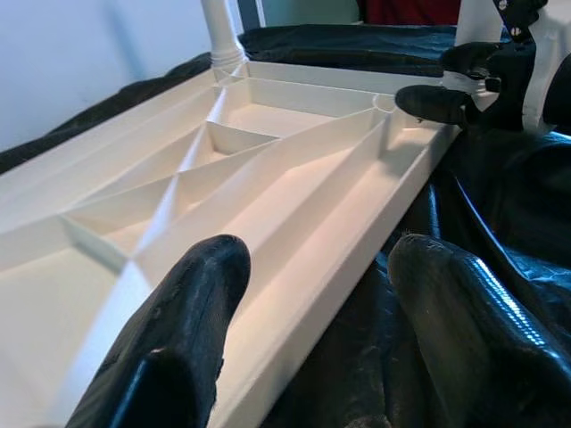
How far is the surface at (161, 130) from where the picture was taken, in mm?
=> 357 mm
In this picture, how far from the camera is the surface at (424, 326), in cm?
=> 8.4 cm
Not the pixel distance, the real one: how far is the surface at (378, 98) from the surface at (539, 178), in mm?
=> 137 mm
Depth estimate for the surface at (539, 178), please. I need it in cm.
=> 24.0 cm
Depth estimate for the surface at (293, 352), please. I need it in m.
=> 0.158 m
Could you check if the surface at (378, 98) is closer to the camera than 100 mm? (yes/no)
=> no
